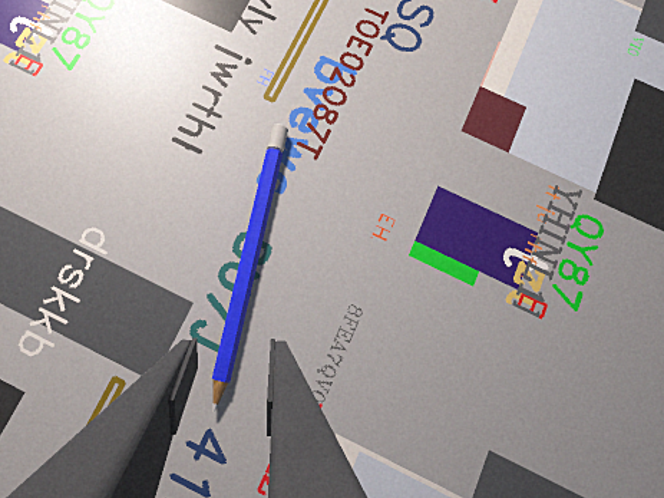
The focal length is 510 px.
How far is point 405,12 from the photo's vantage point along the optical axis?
0.264 m

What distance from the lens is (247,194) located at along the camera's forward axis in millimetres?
233

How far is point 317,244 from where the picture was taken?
0.234 metres

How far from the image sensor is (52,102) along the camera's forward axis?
225 millimetres

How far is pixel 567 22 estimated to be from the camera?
0.279 meters

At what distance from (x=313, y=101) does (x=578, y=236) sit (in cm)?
14.0

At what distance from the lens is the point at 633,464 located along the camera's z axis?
241mm

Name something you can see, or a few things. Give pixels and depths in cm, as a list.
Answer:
- pencil [248,263]: 22.0 cm

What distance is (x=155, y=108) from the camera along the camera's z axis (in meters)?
0.233

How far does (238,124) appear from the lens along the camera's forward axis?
238 mm

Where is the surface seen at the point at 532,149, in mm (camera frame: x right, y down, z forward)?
(95, -49, 261)

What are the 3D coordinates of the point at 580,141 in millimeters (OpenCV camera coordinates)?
(119, -54, 267)
